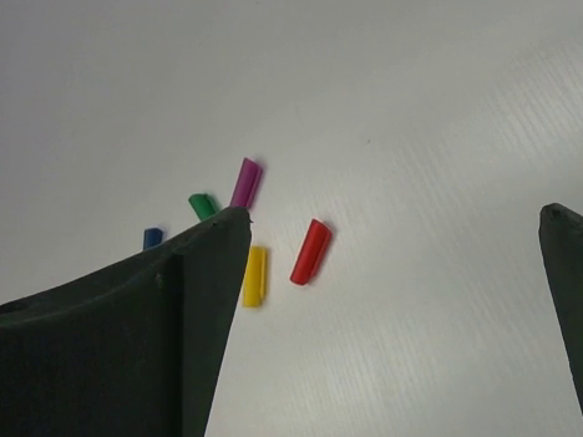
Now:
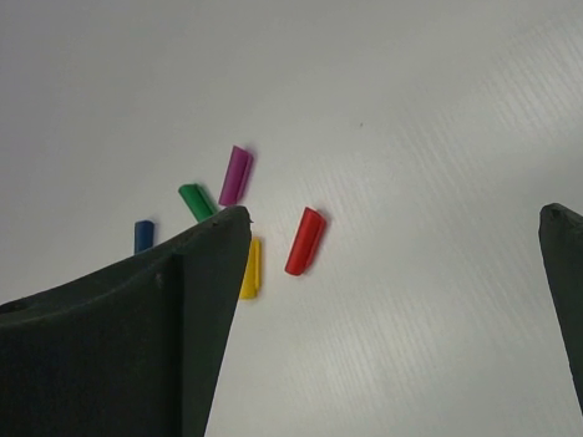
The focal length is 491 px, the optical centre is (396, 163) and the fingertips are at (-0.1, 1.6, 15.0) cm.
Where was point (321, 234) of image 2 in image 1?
[326, 246]
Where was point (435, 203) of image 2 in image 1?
[438, 219]
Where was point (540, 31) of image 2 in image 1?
[542, 56]
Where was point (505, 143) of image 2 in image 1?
[507, 162]
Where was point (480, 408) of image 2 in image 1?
[477, 419]
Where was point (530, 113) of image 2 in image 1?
[531, 134]
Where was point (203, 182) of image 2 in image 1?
[213, 192]
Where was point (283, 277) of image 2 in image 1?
[288, 286]
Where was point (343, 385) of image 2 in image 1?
[343, 393]
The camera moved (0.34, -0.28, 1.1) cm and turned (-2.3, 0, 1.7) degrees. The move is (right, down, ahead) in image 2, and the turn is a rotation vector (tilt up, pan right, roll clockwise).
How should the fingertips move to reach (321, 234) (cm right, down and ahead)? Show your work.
In image 1: (326, 246)
Lens distortion: small
With the camera's turn undone = (326, 246) rotated by (2.3, 0, -1.7) degrees = (329, 228)
Parallax in x = 329 − 321 = 8 px, too small to triangulate
Depth ≈ 30.4 cm
Right of the camera = (x − centre x) × depth / focal length = (321 − 396) × 30.4 / 491 = -4.6 cm
Down from the camera = (y − centre y) × depth / focal length = (234 − 163) × 30.4 / 491 = 4.4 cm
From the fingertips = (right, down, depth) − fingertips = (-4.6, 4.4, 30.4) − (-0.1, 1.6, 15.0) = (-4.5, 2.8, 15.4) cm
Between the fingers? no
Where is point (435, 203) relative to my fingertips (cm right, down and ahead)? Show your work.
In image 1: (438, 219)
Lens distortion: small
With the camera's turn undone = (438, 219) rotated by (2.3, 0, -1.7) degrees = (439, 198)
Parallax in y = 198 − 203 = -5 px, too small to triangulate
Depth ≈ 27.8 cm
Right of the camera = (x − centre x) × depth / focal length = (435 − 396) × 27.8 / 491 = 2.2 cm
Down from the camera = (y − centre y) × depth / focal length = (203 − 163) × 27.8 / 491 = 2.3 cm
From the fingertips = (right, down, depth) − fingertips = (2.2, 2.3, 27.8) − (-0.1, 1.6, 15.0) = (2.3, 0.7, 12.8) cm
Between the fingers? no
